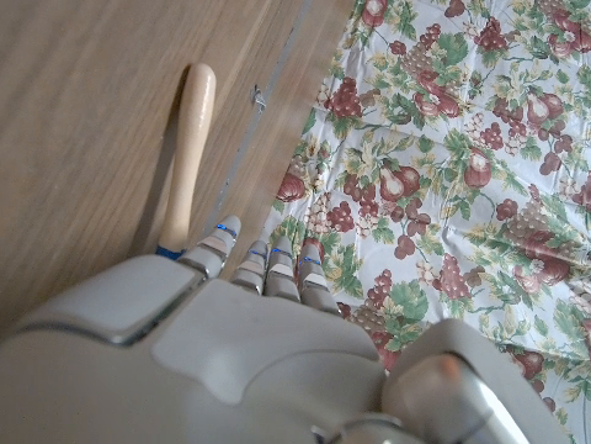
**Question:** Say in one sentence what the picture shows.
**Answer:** A robot hand is next to a pale wooden handle on a wood-grain surface, with a fruit-patterned covering to the right.

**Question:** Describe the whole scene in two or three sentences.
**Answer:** A grey and white robot hand reaches in from the bottom of the view over a wood-grain surface. A pale wooden handle with a blue part at its lower end is on the left, partly hidden by the hand. On the right is a shiny cloth or sheet printed with red fruit, grapes and green leaves.

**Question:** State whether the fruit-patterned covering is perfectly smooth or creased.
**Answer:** It is creased.

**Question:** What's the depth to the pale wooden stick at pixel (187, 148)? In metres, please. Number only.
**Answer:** 0.168

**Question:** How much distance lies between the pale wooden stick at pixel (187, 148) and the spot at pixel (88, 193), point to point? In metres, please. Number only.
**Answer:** 0.052

